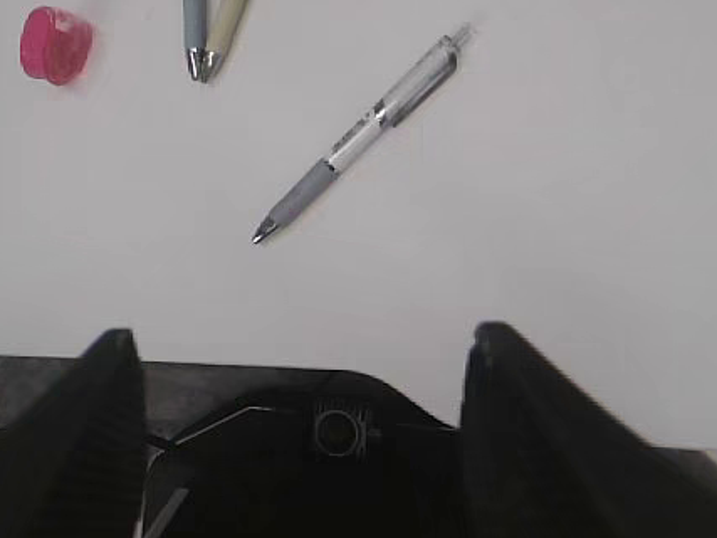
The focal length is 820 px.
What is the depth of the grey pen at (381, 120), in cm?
39.9
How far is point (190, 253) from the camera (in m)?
0.429
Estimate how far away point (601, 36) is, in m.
0.379
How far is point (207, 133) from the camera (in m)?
0.436
